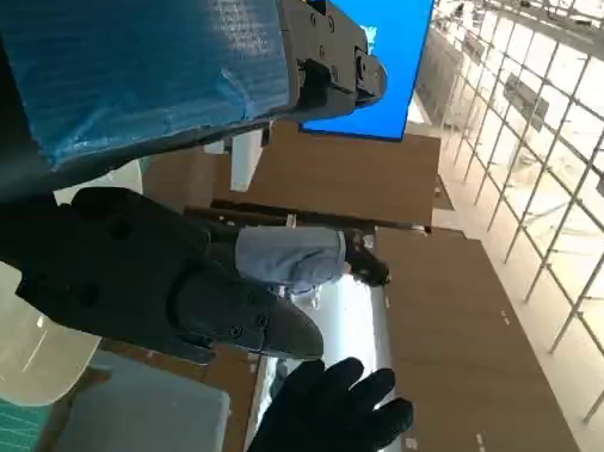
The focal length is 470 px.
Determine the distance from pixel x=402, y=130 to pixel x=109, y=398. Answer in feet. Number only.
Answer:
3.4
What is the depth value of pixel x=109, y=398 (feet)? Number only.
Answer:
3.8
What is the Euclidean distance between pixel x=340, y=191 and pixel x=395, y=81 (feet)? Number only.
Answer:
5.5
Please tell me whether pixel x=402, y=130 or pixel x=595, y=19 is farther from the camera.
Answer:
pixel x=595, y=19
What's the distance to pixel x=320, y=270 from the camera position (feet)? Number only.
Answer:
6.5
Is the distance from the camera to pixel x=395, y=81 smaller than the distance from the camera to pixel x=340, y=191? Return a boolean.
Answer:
true
